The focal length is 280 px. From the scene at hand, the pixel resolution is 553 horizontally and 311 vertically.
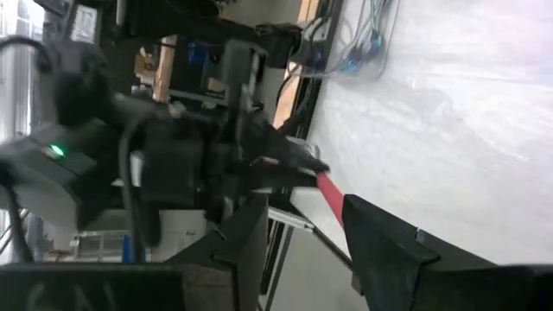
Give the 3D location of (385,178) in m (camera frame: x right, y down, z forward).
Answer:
(0.179, 0.035, 0.460)

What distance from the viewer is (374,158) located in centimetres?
48.6

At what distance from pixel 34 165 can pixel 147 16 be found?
1.152ft

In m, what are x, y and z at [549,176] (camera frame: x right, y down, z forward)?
(0.280, 0.020, 0.285)

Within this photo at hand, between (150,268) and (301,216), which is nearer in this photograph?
(150,268)

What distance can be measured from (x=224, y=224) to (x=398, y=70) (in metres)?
0.464

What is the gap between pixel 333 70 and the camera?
0.588m

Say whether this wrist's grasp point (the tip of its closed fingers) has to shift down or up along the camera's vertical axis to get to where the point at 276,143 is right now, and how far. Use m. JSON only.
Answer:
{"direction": "up", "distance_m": 0.030}

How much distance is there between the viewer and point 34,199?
0.630 feet

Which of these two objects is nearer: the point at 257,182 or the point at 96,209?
the point at 96,209

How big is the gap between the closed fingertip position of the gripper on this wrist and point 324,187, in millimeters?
112

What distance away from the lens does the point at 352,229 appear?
94 millimetres

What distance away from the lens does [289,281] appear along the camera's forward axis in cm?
219.7

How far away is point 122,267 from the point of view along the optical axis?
0.035 meters

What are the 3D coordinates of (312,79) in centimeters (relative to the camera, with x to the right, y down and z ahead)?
(8.0, -18.0, 64.1)

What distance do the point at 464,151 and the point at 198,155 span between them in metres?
0.341

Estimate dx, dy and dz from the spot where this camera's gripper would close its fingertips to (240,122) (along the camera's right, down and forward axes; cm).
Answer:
(-4.0, -4.6, 11.3)

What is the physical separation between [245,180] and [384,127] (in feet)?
1.060

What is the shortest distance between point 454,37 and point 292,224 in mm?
463

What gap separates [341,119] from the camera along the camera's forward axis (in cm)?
56.8

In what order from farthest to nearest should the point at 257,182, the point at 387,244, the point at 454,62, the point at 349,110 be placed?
1. the point at 349,110
2. the point at 454,62
3. the point at 257,182
4. the point at 387,244

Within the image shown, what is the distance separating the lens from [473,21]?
14.21 inches

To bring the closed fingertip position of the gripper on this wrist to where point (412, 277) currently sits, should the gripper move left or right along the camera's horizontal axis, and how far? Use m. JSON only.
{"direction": "right", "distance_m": 0.019}

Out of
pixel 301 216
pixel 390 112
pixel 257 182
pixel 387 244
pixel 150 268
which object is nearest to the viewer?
pixel 150 268

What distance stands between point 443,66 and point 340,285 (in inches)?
63.03

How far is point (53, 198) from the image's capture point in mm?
183

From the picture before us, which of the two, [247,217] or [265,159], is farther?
[265,159]
